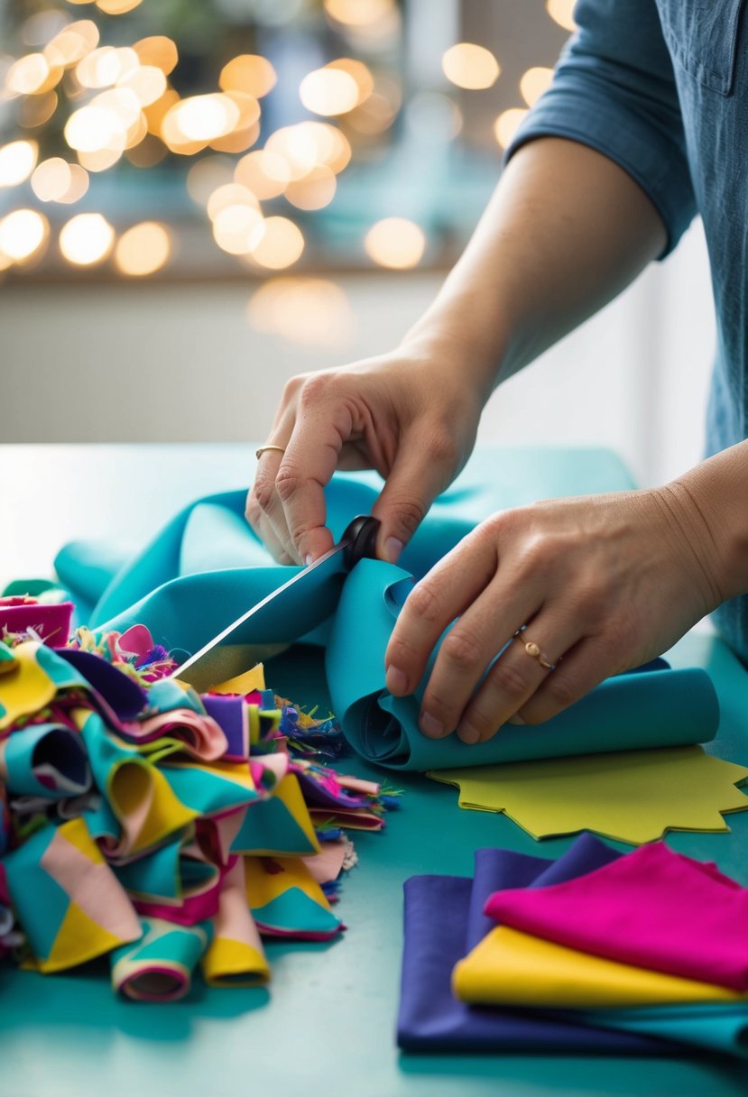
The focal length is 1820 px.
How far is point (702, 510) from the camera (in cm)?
101.9
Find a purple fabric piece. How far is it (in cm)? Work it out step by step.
Position in the image: (454, 938)
Opposite edges: (426, 877), (555, 1052)
Apparent size = sqrt((555 - 426)^2 + (1052 - 877)^2) = 217 px
Real size ≈ 9.9 cm
Distance from the camera = focal length * real size / apparent size = 1820 * 9.9 / 217 = 83.0 cm
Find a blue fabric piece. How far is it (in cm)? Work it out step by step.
Position in the image: (378, 609)
Opposite edges: (128, 565), (712, 688)
Apparent size = sqrt((712 - 128)^2 + (688 - 565)^2) = 597 px
Real size ≈ 35.9 cm
Distance from the camera = focal length * real size / apparent size = 1820 * 35.9 / 597 = 109.4 cm
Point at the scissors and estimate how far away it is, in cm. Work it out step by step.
Position in the image: (282, 609)
Opposite edges: (189, 684), (378, 528)
Apparent size = sqrt((378 - 189)^2 + (684 - 528)^2) = 245 px
Real size ≈ 14.7 cm
Distance from the camera = focal length * real size / apparent size = 1820 * 14.7 / 245 = 109.2 cm
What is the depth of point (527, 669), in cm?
98.6
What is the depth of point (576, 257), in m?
1.35
